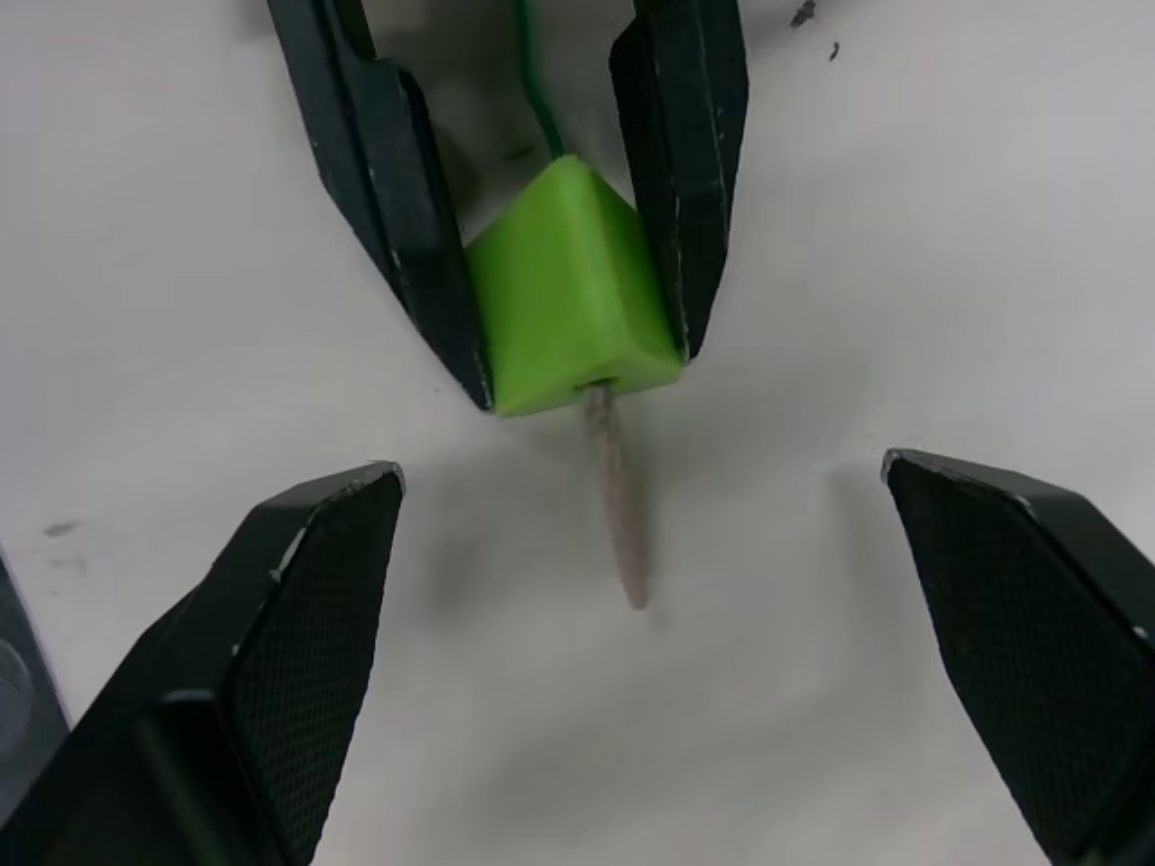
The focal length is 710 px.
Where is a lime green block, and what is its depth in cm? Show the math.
Position in the image: (563, 269)
Edges: (543, 171), (588, 383)
Size in the image = √((588 - 543)² + (383 - 171)²) = 217 px
Real size ≈ 3.1 cm
Distance from the camera = focal length × real size / size in the image = 710 × 3.1 / 217 = 10.1 cm
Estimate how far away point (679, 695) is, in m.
0.112
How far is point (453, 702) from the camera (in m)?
0.107
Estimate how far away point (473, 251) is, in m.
0.115
